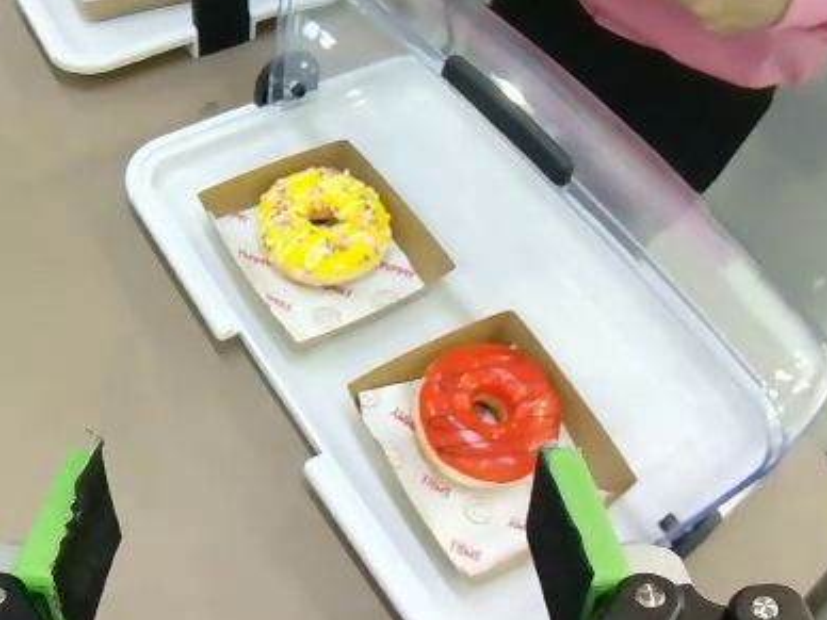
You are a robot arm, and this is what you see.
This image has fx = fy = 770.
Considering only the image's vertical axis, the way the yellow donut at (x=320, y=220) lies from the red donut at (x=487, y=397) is up.
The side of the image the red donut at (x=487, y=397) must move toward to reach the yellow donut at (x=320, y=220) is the left.
